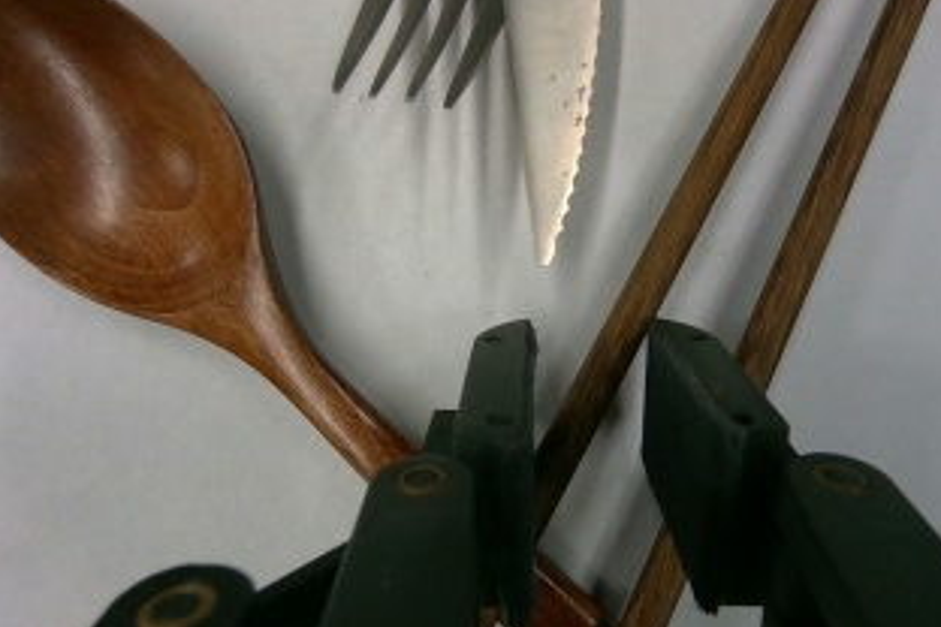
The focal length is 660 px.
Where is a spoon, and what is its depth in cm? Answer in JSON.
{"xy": [73, 128], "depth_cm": 10.4}
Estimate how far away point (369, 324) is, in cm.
11.8
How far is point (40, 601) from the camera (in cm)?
12.2
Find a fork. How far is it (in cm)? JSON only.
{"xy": [490, 25], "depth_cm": 11.4}
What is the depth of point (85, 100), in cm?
10.3
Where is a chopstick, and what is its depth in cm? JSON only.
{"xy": [649, 607], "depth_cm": 9.9}
